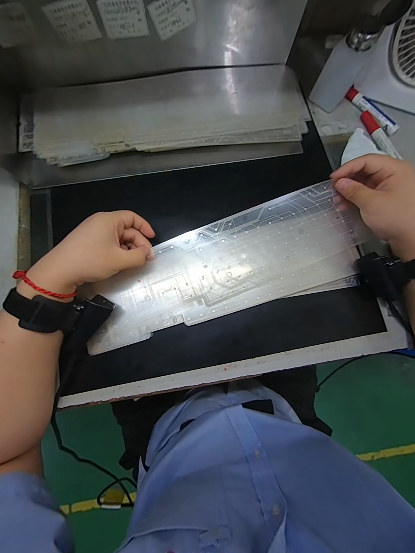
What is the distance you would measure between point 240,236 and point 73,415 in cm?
63.3

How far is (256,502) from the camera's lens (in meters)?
0.221

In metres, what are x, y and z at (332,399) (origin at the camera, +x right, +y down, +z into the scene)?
(0.769, 0.753, 1.231)

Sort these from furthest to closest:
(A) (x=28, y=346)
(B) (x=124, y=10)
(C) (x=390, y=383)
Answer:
1. (C) (x=390, y=383)
2. (B) (x=124, y=10)
3. (A) (x=28, y=346)

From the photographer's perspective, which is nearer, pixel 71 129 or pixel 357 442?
pixel 71 129

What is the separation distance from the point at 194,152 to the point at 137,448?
1.936ft

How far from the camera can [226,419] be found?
0.329 meters

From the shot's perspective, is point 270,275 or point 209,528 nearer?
point 209,528

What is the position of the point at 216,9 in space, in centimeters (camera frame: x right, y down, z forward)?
(1.3, -38.8, 29.1)

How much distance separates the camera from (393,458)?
1.036 m

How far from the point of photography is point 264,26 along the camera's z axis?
0.318 metres

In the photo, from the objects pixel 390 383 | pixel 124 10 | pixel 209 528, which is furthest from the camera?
pixel 390 383

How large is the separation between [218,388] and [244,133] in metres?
0.498

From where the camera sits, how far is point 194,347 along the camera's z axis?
28.7cm

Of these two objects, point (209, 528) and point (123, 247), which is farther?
point (123, 247)

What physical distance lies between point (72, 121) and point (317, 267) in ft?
1.509

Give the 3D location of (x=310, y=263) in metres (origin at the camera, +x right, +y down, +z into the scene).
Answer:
(0.160, -0.020, 0.310)

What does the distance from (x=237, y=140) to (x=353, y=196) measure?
201mm

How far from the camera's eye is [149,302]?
0.291m

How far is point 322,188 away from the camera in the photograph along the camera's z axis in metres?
0.288

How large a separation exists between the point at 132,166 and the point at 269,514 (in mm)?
492

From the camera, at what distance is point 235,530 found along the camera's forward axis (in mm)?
177

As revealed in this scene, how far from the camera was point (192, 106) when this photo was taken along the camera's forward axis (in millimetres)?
336
